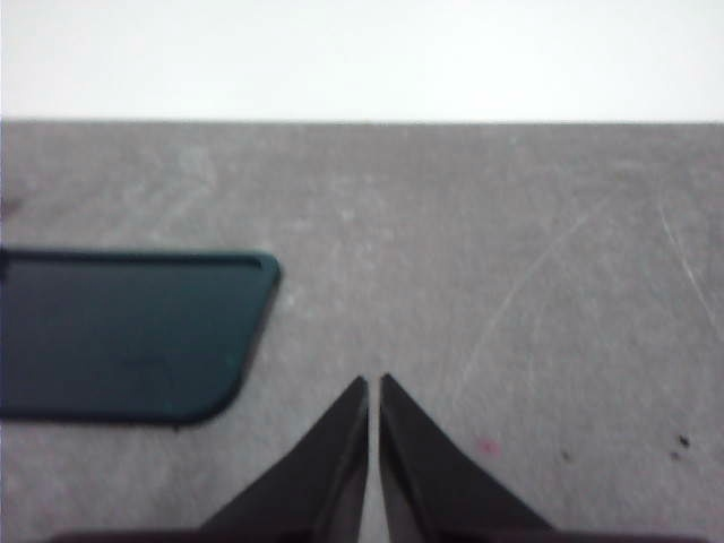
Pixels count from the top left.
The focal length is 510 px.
Based on this photo, what's the distance between the point at <72, 420> and the point at <582, 82>? In centimeters, please. Number only.

63.8

I need to know which of the dark tray at pixel <126, 338> and the point at <358, 209> is farther from the camera.

point at <358, 209>

In terms of distance from the camera, does the point at <438, 389> exceed the point at <605, 318>?

No.

the depth at the point at <91, 434>? In centimeters, please. Number only.

26.2

I need to know which is nearer the camera, the point at <582, 82> or the point at <72, 420>.

point at <72, 420>

I want to know how far the point at <438, 389> is from the dark tray at pixel <126, 338>. In centimeters, please. Number only.

19.5

